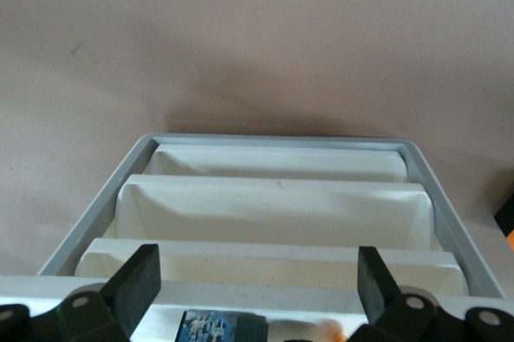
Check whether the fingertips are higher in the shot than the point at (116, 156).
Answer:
no
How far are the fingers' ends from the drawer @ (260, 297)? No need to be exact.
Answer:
approximately 0.02 metres
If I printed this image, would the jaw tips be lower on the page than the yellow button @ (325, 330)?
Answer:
no
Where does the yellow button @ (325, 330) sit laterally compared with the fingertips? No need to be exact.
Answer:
right 0.03 metres
